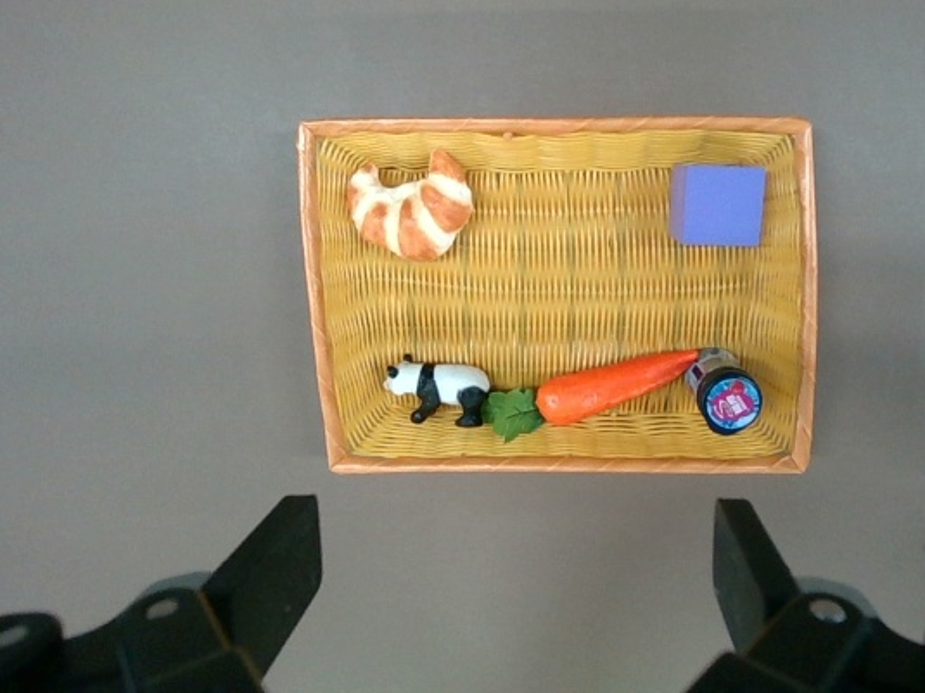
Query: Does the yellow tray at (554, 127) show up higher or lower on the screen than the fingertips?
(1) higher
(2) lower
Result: 1
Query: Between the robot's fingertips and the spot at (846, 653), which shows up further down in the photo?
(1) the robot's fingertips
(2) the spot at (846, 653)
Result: 2
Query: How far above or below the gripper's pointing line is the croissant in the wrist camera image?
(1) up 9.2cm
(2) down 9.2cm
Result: 1
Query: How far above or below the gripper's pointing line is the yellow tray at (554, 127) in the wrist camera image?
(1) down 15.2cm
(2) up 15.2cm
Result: 2
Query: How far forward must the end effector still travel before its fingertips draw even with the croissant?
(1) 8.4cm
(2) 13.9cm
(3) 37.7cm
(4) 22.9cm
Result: 3
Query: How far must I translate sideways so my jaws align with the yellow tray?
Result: right 0.6cm
